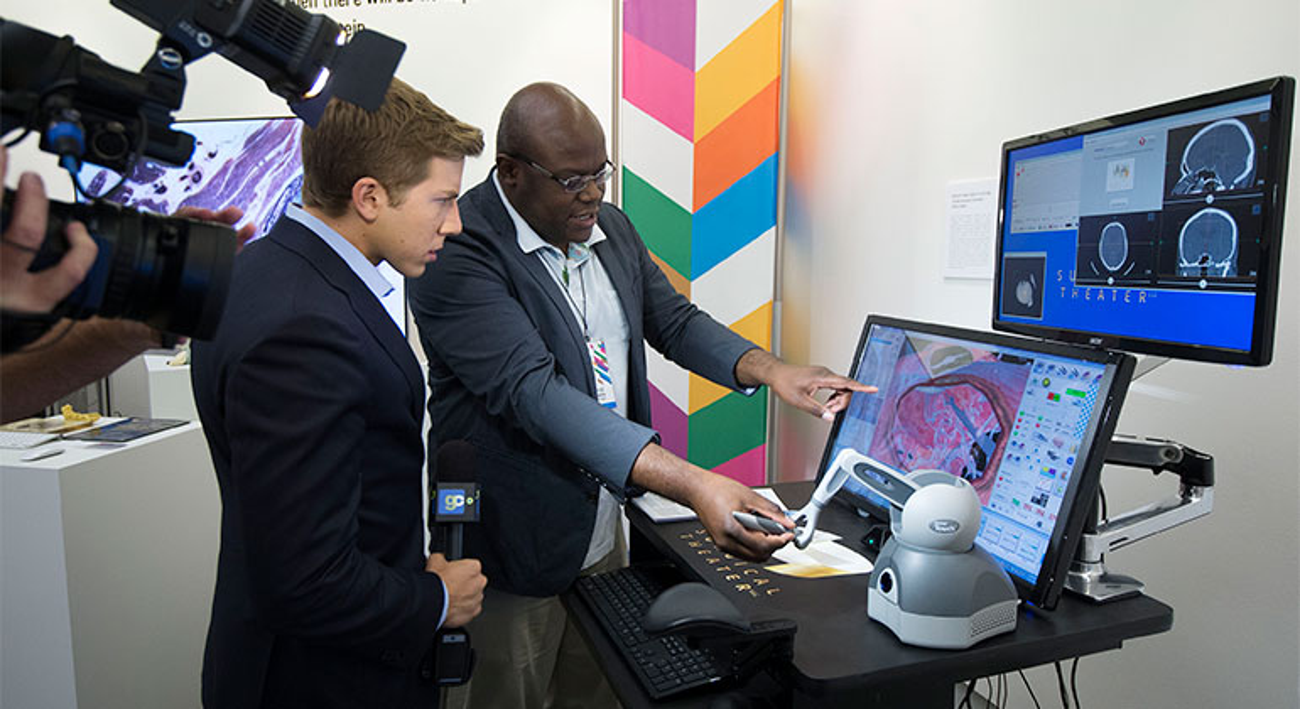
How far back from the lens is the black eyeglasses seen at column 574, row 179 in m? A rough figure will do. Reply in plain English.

In this image, the depth of the black eyeglasses seen at column 574, row 179 is roughly 1.6 m.

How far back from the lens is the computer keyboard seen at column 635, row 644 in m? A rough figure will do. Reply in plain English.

In this image, the depth of the computer keyboard seen at column 635, row 644 is roughly 1.2 m.

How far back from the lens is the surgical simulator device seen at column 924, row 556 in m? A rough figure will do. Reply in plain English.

In this image, the depth of the surgical simulator device seen at column 924, row 556 is roughly 1.1 m.

